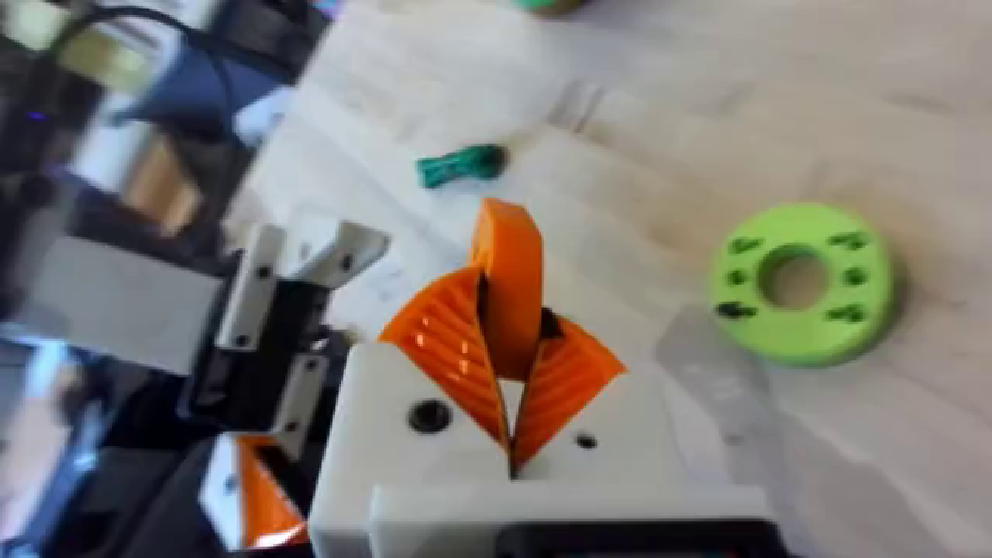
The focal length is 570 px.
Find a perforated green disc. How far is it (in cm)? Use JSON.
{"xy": [817, 335], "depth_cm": 28.1}
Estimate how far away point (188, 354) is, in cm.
31.6
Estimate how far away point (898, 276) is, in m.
0.284
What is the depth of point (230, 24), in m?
1.853
